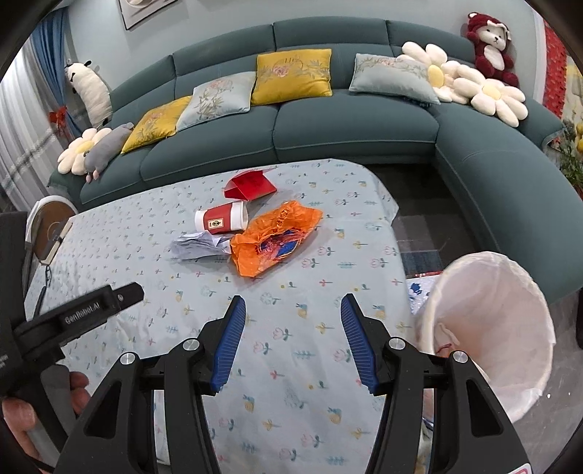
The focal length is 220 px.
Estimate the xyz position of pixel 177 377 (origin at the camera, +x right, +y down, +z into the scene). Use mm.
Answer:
(-41, 47, 62)

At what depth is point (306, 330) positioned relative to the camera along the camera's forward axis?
25.8 cm

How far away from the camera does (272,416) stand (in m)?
0.20

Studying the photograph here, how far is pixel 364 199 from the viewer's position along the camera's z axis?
0.38m

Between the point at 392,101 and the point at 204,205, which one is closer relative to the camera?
the point at 204,205

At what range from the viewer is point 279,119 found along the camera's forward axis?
839 mm

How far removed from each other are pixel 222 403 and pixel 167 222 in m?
0.38

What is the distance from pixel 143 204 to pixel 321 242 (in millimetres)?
493

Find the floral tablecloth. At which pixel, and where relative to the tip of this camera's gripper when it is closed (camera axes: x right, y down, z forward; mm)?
(299,357), offset (6, 93, 108)

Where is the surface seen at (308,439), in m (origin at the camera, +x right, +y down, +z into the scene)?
(0.017, 0.206, 0.174)

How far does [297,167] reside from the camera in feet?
1.56

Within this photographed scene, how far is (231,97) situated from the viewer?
0.90 metres

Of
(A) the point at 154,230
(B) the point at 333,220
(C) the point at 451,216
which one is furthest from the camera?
(C) the point at 451,216

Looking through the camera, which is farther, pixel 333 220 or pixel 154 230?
pixel 154 230

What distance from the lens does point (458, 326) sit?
0.34 m

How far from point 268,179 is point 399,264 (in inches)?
12.33

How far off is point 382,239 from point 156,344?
370 mm

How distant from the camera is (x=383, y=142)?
2.546 ft
